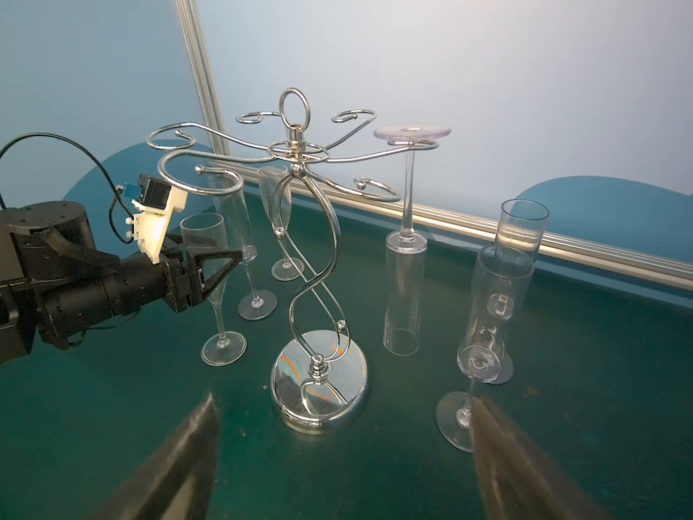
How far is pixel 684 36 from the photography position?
397mm

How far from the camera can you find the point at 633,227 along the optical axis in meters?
0.543

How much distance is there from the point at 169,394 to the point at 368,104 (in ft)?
1.994

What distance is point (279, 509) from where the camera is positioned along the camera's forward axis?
1.177ft

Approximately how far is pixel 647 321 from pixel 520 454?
0.637m

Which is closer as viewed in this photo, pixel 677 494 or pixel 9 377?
pixel 677 494

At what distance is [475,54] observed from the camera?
1.676ft

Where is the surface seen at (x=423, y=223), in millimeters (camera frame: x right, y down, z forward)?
(167, -77, 677)

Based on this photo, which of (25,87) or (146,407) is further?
(25,87)

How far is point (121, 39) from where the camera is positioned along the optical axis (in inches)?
24.82

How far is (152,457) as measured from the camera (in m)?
0.073

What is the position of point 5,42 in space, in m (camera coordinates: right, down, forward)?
(-0.588, -0.350, 0.491)

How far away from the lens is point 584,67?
1.503 feet

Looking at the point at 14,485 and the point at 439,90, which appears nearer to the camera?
the point at 14,485

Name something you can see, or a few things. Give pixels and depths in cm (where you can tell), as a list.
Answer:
- hanging wine glass (404,290)
- held flute (224,351): 50.8 cm

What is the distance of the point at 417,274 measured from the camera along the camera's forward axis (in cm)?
33.9

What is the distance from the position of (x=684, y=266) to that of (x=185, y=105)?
109.2 cm

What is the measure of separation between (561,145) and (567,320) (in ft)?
0.902
